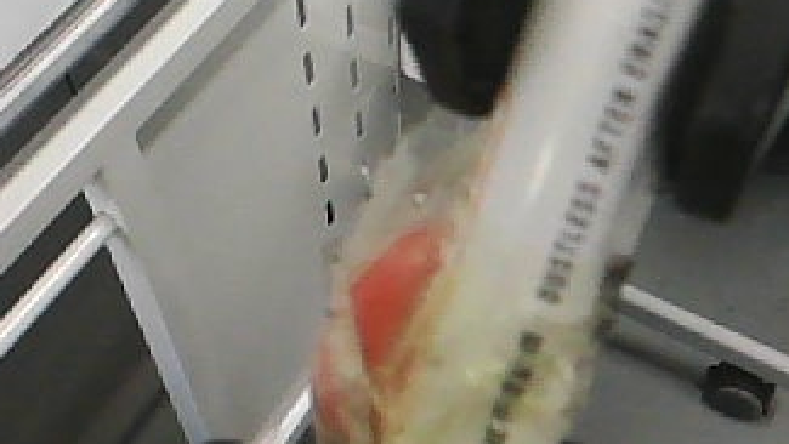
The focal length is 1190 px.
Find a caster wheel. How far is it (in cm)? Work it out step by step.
Pixel: (736, 394)
Edge pixels: (704, 377), (771, 410)
Size in the image = √((771 − 704)² + (410 − 377)²) = 75 px
Actual size ≈ 7.3 cm
Distance = focal length × actual size / size in the image = 1190 × 7.3 / 75 = 115.8 cm
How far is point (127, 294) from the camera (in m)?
0.562
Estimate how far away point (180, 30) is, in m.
0.489
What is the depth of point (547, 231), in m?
0.093
